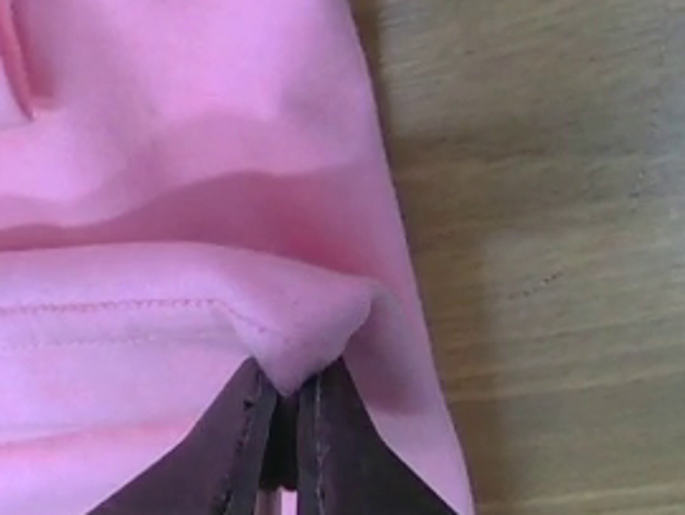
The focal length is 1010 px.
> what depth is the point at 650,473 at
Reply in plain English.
Looking through the camera, the point at 650,473 is about 18.5 cm away.
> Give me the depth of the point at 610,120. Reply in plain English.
In this image, the depth of the point at 610,120 is roughly 15.9 cm.
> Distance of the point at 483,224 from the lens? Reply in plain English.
In camera coordinates, the point at 483,224 has a depth of 17.0 cm.
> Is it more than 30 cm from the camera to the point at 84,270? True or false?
false
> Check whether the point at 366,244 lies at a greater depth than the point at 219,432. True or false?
true
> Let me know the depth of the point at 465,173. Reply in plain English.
The depth of the point at 465,173 is 16.7 cm.
